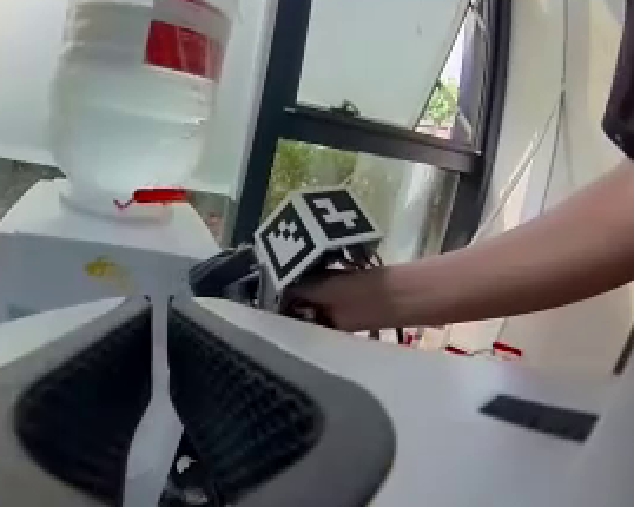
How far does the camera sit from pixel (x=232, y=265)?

43.1 cm

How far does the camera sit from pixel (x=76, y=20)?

30.7 cm

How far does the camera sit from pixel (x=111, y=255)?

39.1 cm

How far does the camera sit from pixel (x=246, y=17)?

91.4 cm

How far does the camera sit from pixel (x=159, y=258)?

42.4 cm

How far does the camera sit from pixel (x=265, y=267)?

35.6 cm

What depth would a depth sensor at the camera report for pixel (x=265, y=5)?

92.3 cm

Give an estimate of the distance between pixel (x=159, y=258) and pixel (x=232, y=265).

9.2 cm

